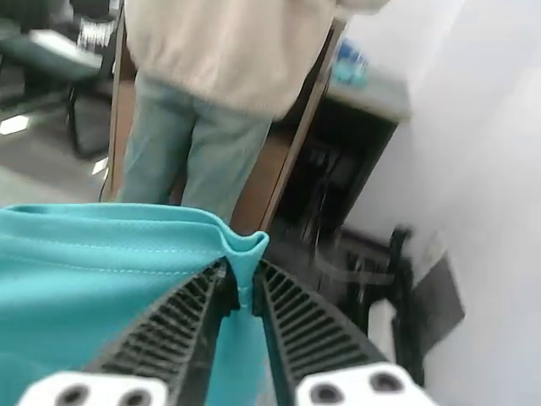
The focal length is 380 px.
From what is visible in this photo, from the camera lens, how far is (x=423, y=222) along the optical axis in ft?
4.53

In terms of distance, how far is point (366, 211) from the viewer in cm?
158.7

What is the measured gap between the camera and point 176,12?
66.0 cm

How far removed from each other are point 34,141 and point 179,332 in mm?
1805

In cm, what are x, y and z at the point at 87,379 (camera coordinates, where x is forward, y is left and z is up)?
(7.3, 3.4, -3.4)

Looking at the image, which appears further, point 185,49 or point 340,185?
point 340,185

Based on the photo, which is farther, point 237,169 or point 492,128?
point 492,128

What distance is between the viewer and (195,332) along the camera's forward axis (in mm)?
92

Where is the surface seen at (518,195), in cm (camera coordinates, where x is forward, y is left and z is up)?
(91.8, -60.3, 0.7)

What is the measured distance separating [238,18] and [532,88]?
2.673 ft

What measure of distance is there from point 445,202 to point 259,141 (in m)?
0.75

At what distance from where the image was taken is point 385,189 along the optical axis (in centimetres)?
150.9

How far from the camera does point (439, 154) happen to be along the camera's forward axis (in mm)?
1303

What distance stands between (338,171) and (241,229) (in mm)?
464

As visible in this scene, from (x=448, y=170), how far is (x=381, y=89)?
1.139 ft

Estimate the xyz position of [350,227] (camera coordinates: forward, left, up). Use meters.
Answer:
(1.656, -0.367, -0.123)

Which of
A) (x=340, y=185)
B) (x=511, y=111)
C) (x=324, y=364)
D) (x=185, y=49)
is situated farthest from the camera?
(x=340, y=185)

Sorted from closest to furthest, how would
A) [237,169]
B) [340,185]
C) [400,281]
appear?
1. [237,169]
2. [400,281]
3. [340,185]

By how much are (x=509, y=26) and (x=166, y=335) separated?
132.0 cm

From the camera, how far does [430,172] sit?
134.1cm

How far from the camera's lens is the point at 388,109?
117.3 centimetres

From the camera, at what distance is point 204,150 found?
2.730 ft

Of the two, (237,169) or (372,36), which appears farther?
(372,36)
